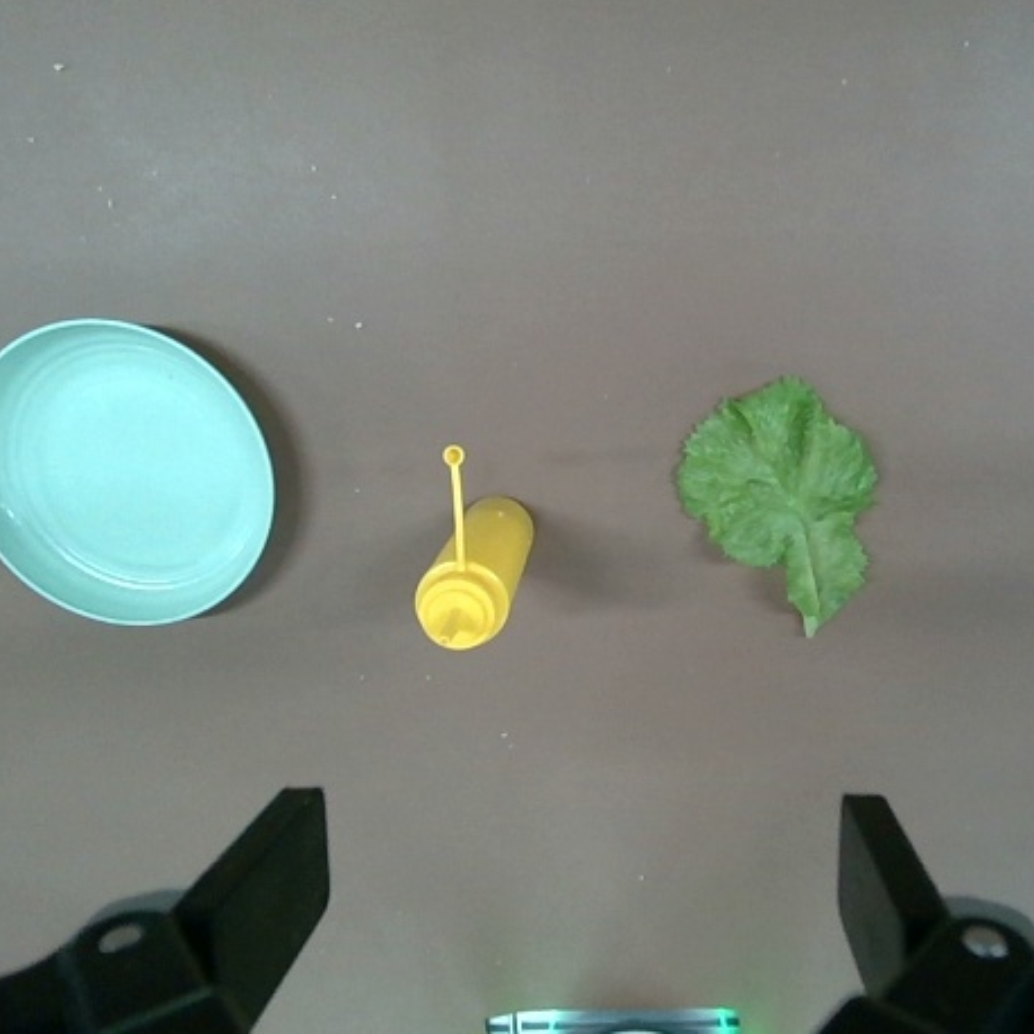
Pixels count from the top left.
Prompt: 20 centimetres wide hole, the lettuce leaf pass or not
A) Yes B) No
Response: A

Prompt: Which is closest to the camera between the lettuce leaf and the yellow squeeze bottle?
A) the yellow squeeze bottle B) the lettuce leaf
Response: A

